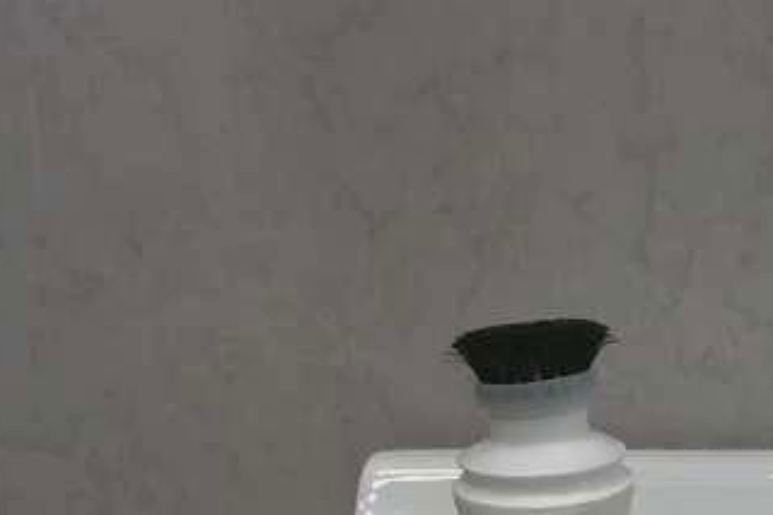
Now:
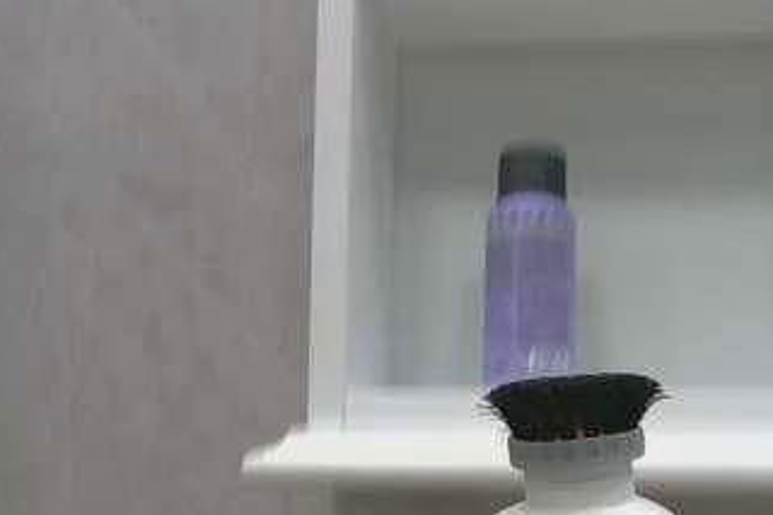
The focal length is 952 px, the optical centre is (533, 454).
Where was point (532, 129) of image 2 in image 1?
out of view
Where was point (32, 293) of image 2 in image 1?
out of view
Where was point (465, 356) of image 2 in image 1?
out of view
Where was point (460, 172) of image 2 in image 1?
out of view
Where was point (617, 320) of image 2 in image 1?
out of view
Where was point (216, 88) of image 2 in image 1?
out of view
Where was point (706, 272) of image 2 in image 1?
out of view
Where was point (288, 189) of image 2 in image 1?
out of view
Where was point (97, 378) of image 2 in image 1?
out of view
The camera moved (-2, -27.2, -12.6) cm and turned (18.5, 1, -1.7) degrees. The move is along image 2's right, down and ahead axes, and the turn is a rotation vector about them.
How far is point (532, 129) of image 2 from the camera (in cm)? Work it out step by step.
In image 1: out of view, so can't triangulate
Depth by eye ~ 53.8 cm
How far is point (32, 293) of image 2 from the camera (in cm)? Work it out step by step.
In image 1: out of view, so can't triangulate
Depth by eye ~ 56.8 cm
